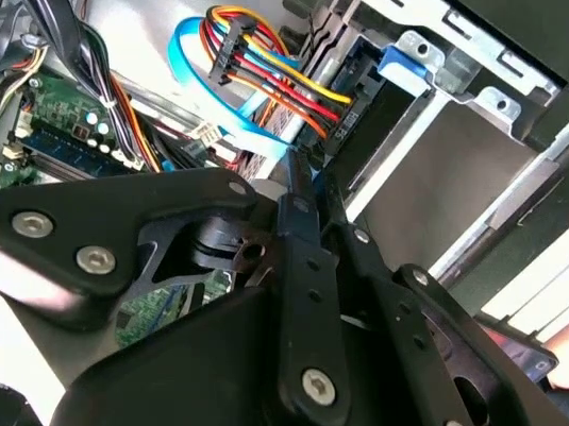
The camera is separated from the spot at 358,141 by 160mm.
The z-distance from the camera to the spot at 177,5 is 273mm.
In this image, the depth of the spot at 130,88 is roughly 298mm.
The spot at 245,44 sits 146mm from the camera.
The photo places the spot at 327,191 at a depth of 142mm.
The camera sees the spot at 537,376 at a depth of 441mm.
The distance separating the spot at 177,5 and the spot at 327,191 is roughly 203mm.
